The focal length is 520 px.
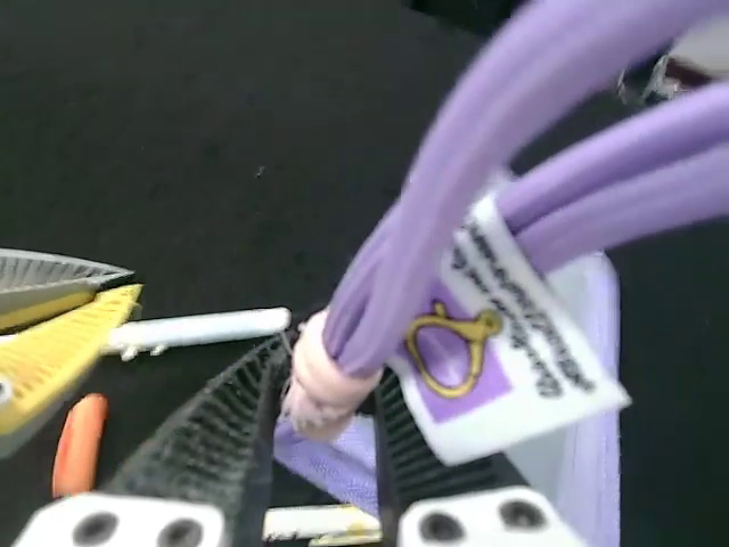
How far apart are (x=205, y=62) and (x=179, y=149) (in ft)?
0.271

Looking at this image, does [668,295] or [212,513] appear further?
[668,295]

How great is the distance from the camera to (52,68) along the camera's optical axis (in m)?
0.355

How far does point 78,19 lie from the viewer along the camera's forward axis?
38.2 centimetres

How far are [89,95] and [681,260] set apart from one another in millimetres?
392

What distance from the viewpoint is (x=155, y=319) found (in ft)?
0.886

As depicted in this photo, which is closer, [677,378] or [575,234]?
[575,234]

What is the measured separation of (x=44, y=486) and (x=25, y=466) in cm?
1.4

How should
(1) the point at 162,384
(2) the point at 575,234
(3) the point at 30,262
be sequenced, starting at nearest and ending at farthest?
1. (2) the point at 575,234
2. (3) the point at 30,262
3. (1) the point at 162,384

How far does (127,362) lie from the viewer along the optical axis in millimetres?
257

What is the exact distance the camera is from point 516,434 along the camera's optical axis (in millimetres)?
79

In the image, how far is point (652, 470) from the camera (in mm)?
251

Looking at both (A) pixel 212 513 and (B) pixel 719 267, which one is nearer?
(A) pixel 212 513

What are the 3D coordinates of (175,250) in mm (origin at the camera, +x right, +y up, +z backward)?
(-103, 9, -290)

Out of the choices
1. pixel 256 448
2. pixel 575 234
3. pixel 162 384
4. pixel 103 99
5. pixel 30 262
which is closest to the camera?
pixel 575 234

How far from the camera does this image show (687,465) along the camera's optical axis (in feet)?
0.831

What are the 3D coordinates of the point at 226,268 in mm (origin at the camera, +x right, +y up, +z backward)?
(-74, -1, -287)

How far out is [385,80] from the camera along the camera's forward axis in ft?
1.209

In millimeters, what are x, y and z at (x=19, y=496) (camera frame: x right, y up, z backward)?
(-149, -101, -227)

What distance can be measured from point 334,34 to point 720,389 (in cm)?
33.9

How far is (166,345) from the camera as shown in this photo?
26.2 cm

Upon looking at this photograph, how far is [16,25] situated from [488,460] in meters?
0.449

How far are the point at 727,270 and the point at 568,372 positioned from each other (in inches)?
12.02
